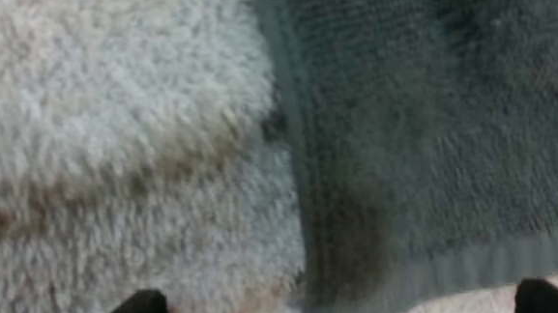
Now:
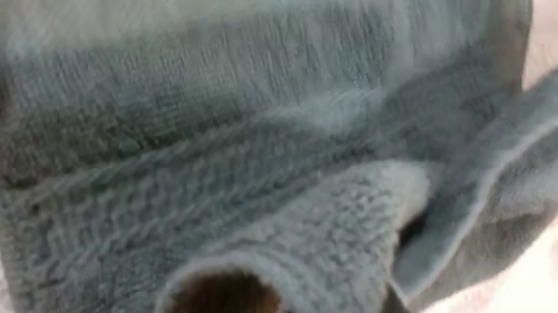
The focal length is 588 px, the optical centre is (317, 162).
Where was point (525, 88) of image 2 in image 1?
out of view
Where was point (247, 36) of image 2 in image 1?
out of view
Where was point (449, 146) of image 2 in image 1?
out of view
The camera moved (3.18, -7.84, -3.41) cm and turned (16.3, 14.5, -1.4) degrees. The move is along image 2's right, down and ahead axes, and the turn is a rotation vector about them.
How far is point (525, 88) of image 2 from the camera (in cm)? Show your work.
Same point in image 1: out of view, so can't triangulate
Depth by eye ≈ 24.5 cm
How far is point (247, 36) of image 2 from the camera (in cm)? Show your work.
Same point in image 1: out of view, so can't triangulate
Depth by eye ≈ 12.6 cm
